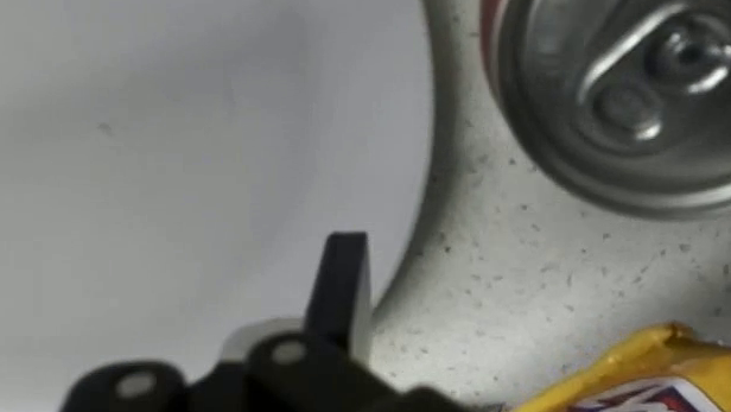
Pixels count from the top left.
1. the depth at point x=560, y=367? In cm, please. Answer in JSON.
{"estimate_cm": 28.1}
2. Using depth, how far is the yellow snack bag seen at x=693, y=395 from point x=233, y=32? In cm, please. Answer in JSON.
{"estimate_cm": 14.9}
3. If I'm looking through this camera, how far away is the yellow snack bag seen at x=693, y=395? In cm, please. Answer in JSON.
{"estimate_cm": 21.0}
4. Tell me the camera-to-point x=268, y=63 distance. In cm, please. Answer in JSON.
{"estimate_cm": 23.2}
